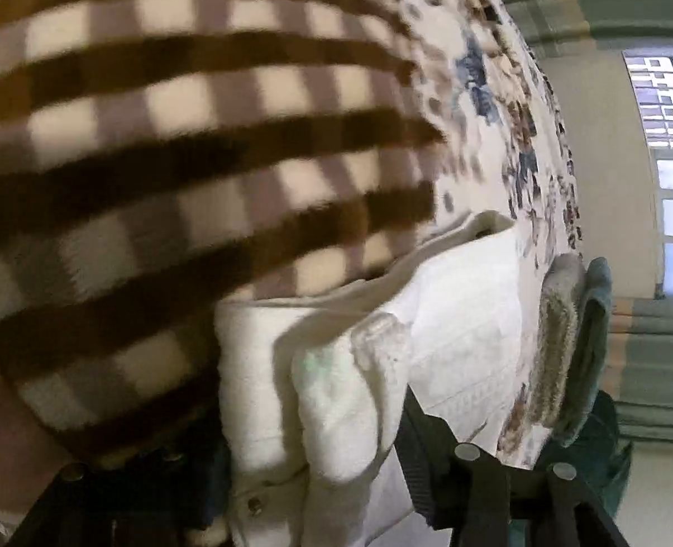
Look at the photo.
Input: Is the gap between the camera and the surface at <487, 270> smaller than 6 centimetres? (Y/N)
Output: N
Input: How much distance separates the camera from the surface at <467, 273>?
Output: 14.3 centimetres
Input: Which has the larger depth value, the surface at <537, 46> or the surface at <324, 477>?
Output: the surface at <537, 46>
Input: Need depth of the surface at <168, 167> from the camera.
Output: 7.1 centimetres
Input: How much more distant from the viewpoint is the surface at <421, 39> than the surface at <204, 353>?
Output: 7.1 centimetres
